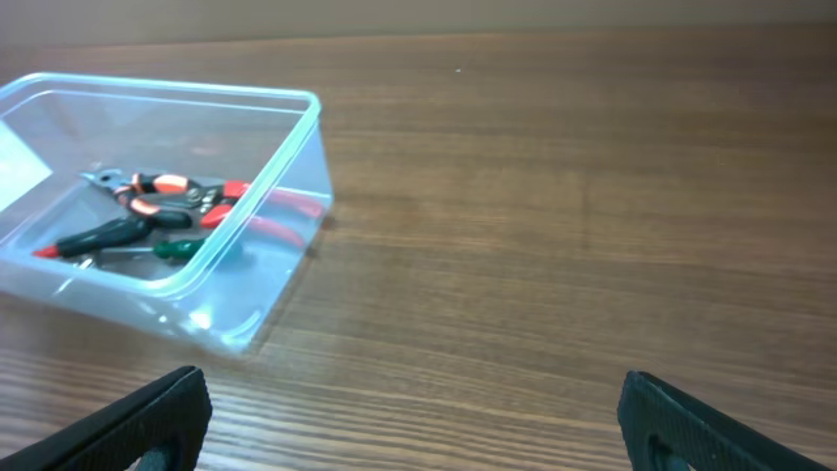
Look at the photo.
- gripper tip distance to the container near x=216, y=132: 14.1in
